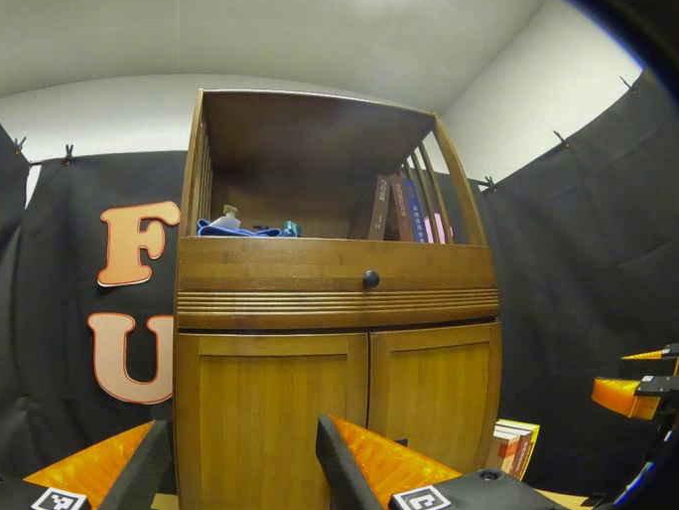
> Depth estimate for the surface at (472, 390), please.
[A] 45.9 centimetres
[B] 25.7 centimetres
A
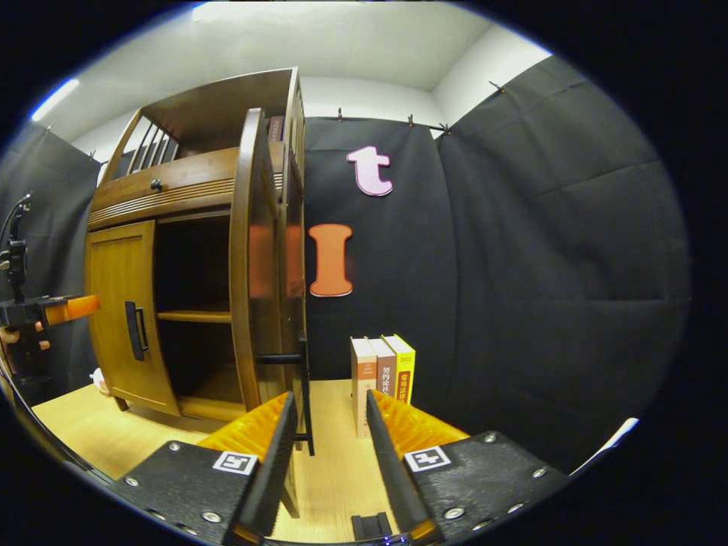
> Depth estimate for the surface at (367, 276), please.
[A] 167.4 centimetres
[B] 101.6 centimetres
B
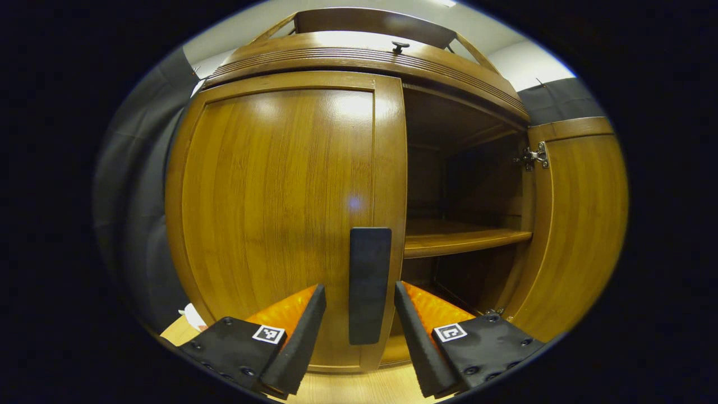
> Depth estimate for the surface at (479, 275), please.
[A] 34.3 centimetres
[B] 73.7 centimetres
A
